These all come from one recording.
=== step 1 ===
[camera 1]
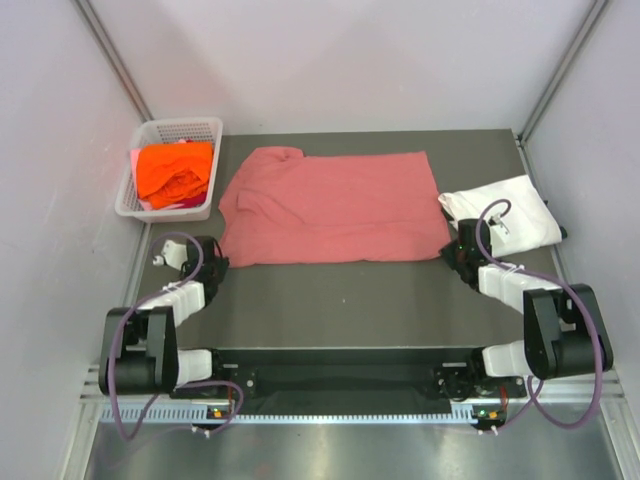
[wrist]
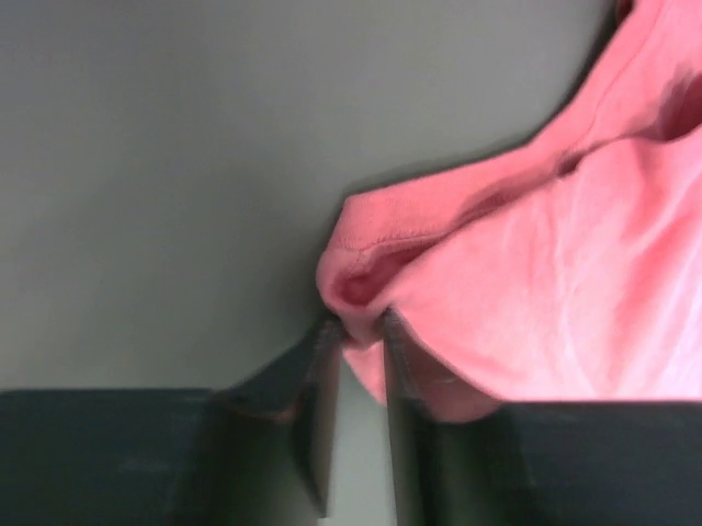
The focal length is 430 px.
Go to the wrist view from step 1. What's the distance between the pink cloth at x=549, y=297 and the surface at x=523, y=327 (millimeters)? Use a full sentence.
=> The distance from the pink cloth at x=549, y=297 to the surface at x=523, y=327 is 19 mm.
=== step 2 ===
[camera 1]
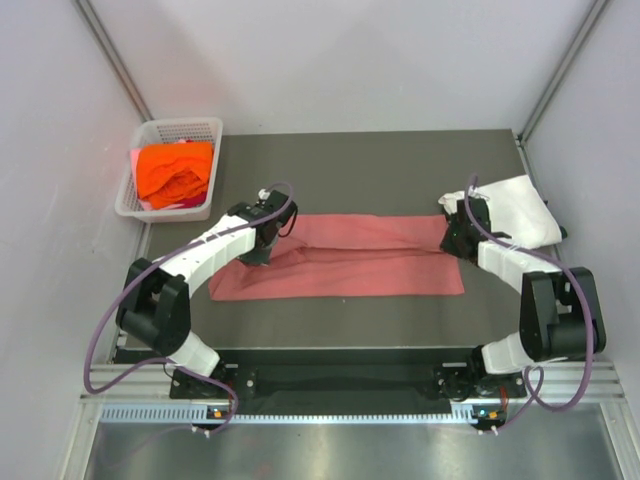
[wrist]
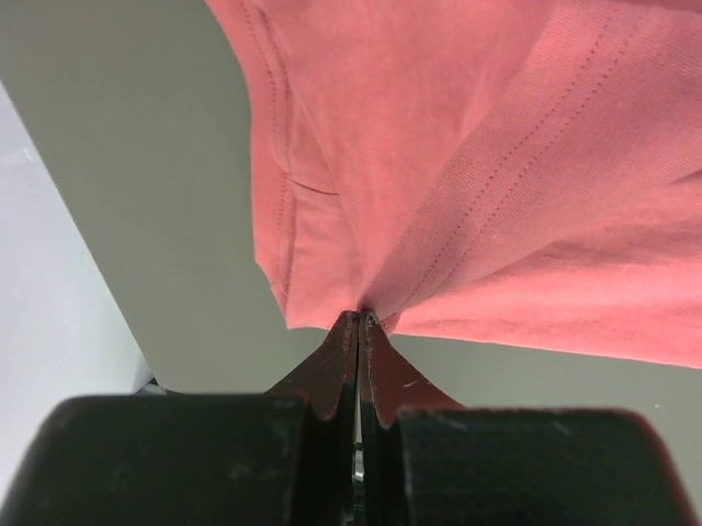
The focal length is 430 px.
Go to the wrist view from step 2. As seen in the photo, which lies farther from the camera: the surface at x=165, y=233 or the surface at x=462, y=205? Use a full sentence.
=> Of the two, the surface at x=165, y=233 and the surface at x=462, y=205, the farther is the surface at x=165, y=233.
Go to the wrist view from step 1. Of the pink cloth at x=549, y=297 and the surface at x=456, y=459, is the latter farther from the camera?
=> No
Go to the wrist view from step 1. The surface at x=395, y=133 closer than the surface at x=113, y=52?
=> No
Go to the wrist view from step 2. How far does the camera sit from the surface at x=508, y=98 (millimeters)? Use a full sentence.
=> The camera is separated from the surface at x=508, y=98 by 163 mm.
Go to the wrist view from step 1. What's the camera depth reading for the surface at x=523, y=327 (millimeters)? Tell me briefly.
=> The surface at x=523, y=327 sits 190 mm from the camera.
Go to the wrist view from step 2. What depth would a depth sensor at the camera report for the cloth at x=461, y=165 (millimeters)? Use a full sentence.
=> The cloth at x=461, y=165 has a depth from the camera of 177 mm.
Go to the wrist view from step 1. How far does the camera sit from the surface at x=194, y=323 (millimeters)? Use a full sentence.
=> The camera is separated from the surface at x=194, y=323 by 125 mm.
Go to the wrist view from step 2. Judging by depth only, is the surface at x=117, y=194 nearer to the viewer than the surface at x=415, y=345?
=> No
